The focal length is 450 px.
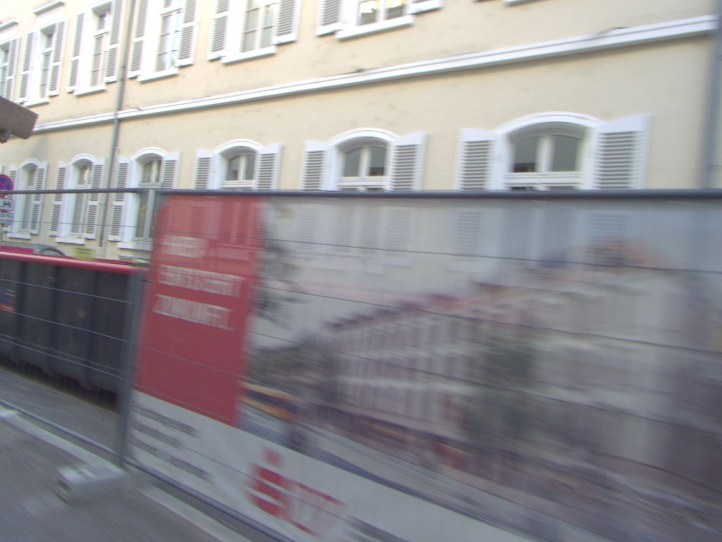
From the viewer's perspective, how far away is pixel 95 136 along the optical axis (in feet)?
37.9

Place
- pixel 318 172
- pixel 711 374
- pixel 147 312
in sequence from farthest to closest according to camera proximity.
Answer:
1. pixel 318 172
2. pixel 147 312
3. pixel 711 374

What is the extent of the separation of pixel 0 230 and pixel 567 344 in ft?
56.0

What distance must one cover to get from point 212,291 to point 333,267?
2.84 feet

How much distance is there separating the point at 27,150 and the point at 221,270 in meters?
14.5

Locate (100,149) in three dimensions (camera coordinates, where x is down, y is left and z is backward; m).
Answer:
(-2.98, 6.66, -11.36)

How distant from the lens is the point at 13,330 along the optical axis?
5.29 metres

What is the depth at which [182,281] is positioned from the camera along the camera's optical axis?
282 centimetres

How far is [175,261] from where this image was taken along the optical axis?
9.40ft

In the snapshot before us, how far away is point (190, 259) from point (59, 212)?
11.7 metres

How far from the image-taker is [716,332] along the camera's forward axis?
5.09 ft

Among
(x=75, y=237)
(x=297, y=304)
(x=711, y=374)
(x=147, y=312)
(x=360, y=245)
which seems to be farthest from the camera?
(x=75, y=237)

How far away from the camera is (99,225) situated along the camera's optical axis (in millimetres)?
11108

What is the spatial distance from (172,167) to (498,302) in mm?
9552

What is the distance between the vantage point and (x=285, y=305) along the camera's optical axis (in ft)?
7.99

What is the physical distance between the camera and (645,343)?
5.36 ft

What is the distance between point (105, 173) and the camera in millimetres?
11175

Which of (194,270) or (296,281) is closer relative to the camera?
(296,281)

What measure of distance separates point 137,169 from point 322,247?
398 inches

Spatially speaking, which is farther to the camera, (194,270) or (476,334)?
(194,270)

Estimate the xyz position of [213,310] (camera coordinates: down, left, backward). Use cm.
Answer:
(23, 89, -266)

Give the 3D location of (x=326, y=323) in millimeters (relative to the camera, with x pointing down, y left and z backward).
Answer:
(258, 175, -2286)

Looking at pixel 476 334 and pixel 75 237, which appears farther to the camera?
pixel 75 237
